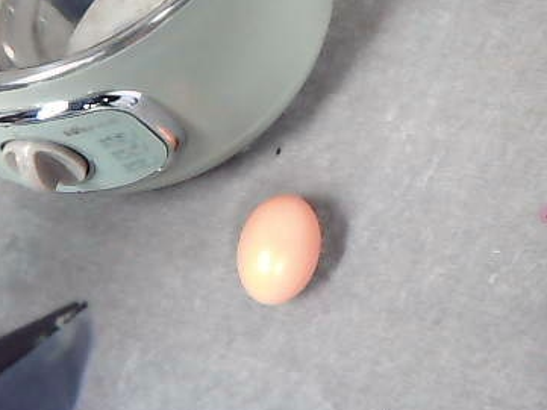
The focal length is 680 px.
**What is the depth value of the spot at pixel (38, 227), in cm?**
44 centimeters

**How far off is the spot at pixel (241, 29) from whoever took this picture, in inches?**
13 inches

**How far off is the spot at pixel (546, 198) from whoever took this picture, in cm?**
35 centimeters

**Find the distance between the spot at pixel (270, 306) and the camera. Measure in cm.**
37 centimeters

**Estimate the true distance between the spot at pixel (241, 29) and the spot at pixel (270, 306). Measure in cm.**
15 centimeters

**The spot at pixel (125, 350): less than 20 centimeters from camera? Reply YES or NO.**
NO

